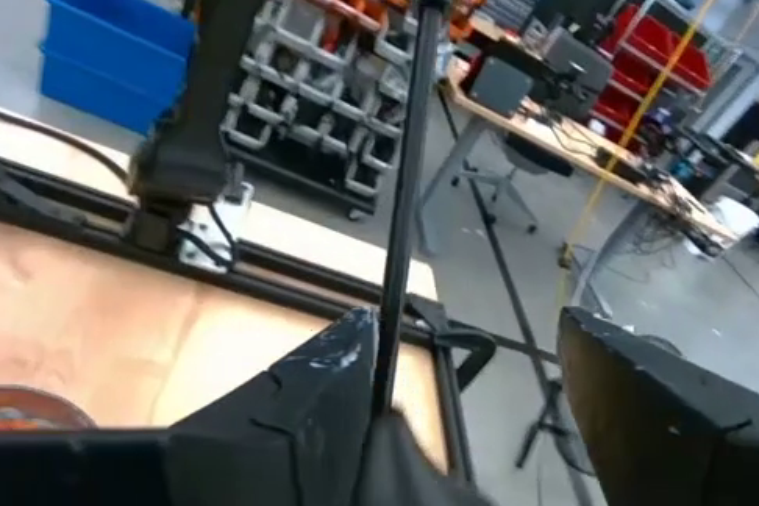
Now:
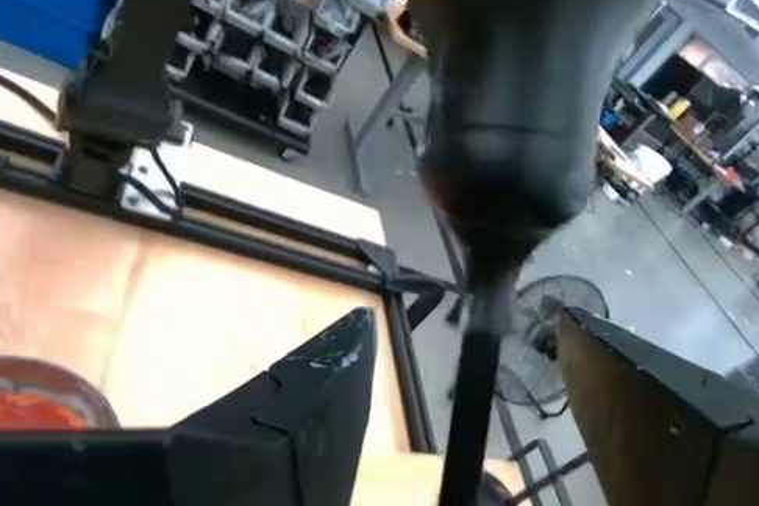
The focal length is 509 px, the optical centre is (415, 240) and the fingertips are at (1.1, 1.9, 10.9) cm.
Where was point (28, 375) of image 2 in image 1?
[37, 407]
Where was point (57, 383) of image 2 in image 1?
[65, 414]
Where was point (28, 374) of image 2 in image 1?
[37, 406]
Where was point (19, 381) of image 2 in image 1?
[29, 413]
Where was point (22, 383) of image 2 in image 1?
[32, 415]
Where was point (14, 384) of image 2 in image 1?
[25, 416]
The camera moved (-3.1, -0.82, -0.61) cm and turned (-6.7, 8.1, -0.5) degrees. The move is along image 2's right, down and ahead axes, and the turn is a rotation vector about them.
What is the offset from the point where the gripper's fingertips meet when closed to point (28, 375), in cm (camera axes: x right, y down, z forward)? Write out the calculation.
Match in image 1: (37, 407)
Lens distortion: small
Corrected for the turn = (37, 407) rotated by (6.7, -8.1, 0.5) degrees = (-74, 356)
Parallax in x = -74 - 28 = -102 px
Pixels from centre = -74 - 415 = -489 px
Depth = (focal length * move right - pixels from centre * move ahead) / parallax = (509 * (-3.1) - (-489) * (-0.61)) / (-102) = (-1577.9 - 298.29) / (-102) = -1876.19 / (-102) = 18.4 cm
Right of the camera: about -14.2 cm
Down from the camera: about 4.9 cm
From the fingertips = (right, down, depth) - fingertips = (-14.2, 4.9, 18.4) - (1.1, 1.9, 10.9) = (-15.3, 3.0, 7.5) cm
Between the fingers? no
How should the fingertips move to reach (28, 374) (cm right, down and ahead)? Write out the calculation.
Match in image 1: (37, 406)
Lens distortion: small
Corrected for the turn = (37, 406) rotated by (6.7, -8.1, 0.5) degrees = (-74, 355)
Parallax in x = -74 - 28 = -102 px
Pixels from centre = -74 - 415 = -489 px
Depth = (focal length * move right - pixels from centre * move ahead) / parallax = (509 * (-3.1) - (-489) * (-0.61)) / (-102) = (-1577.9 - 298.29) / (-102) = -1876.19 / (-102) = 18.4 cm
Right of the camera: about -14.2 cm
Down from the camera: about 4.9 cm
From the fingertips = (right, down, depth) - fingertips = (-14.2, 4.9, 18.4) - (1.1, 1.9, 10.9) = (-15.3, 3.0, 7.5) cm
Between the fingers? no
